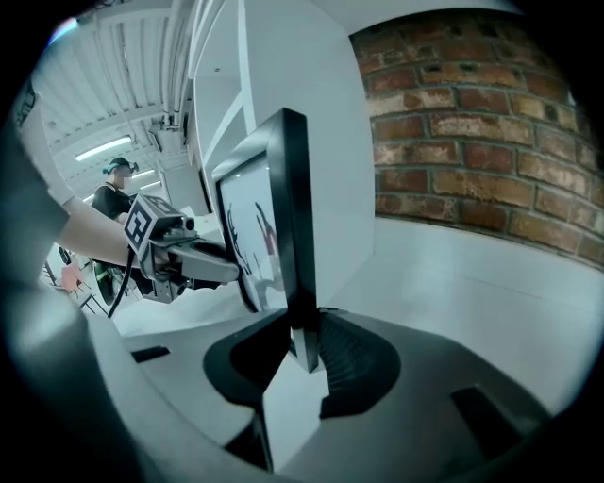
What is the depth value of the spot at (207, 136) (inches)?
10.2
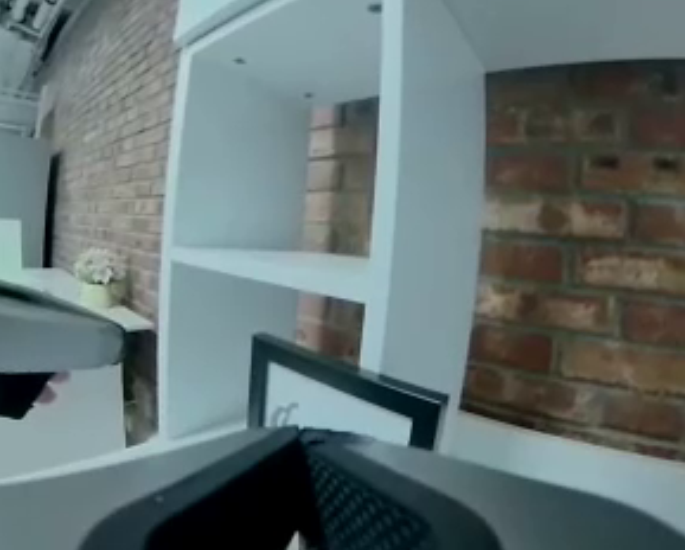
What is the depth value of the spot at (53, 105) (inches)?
81.5
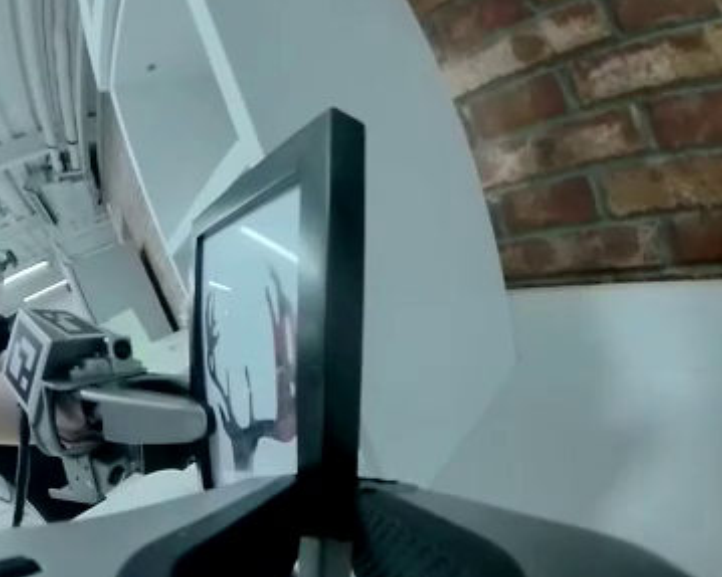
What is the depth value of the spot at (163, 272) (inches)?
75.7
